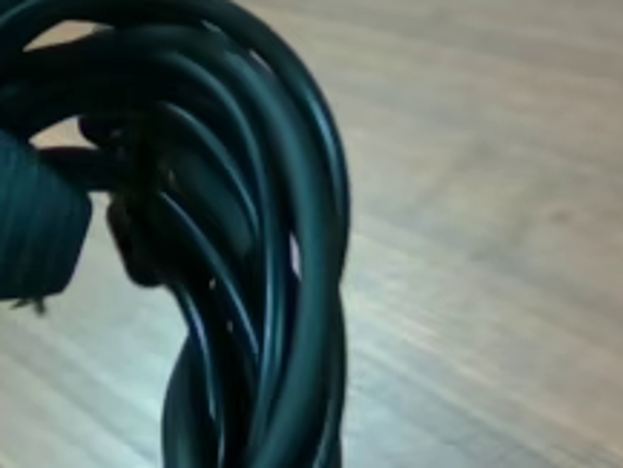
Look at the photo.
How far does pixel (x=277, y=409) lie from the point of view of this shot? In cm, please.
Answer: 10.2
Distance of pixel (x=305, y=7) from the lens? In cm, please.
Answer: 48.3
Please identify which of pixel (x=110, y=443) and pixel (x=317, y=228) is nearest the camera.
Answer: pixel (x=317, y=228)
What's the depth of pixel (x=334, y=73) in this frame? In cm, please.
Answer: 44.3
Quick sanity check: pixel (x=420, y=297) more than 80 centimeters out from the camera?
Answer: no
